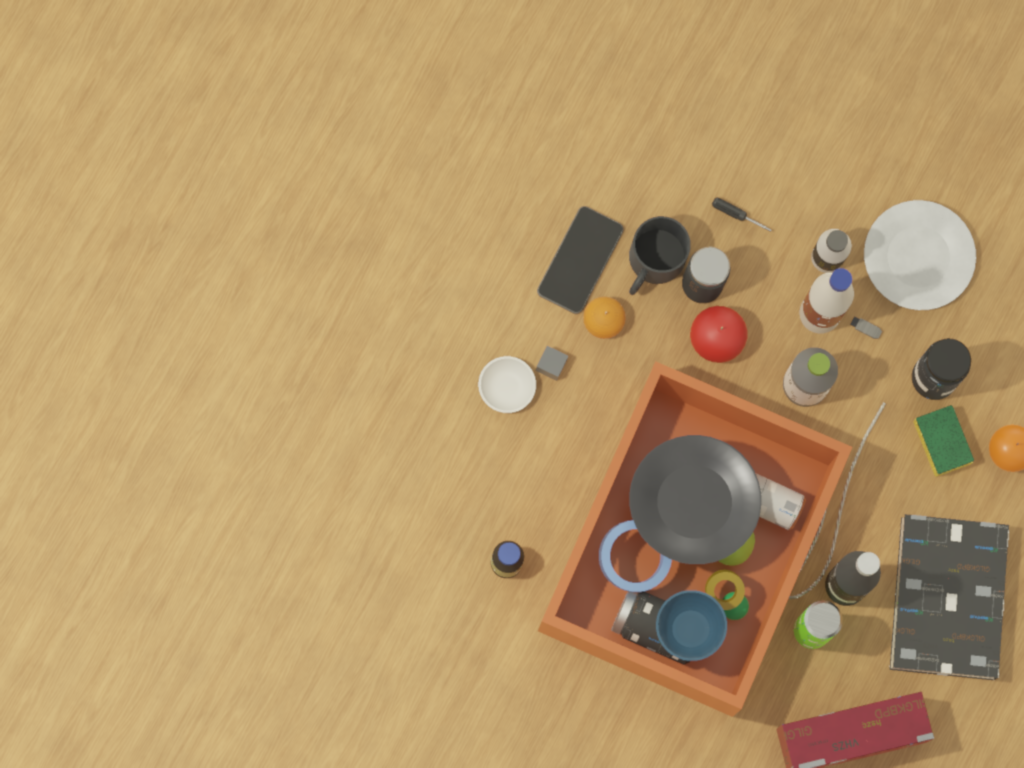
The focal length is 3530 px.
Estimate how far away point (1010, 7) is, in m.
5.188
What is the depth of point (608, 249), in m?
5.088
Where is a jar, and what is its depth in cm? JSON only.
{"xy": [706, 275], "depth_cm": 496.8}
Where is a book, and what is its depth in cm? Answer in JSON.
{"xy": [949, 597], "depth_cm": 498.9}
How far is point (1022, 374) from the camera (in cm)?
508.7
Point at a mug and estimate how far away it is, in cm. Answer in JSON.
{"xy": [658, 251], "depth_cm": 509.4}
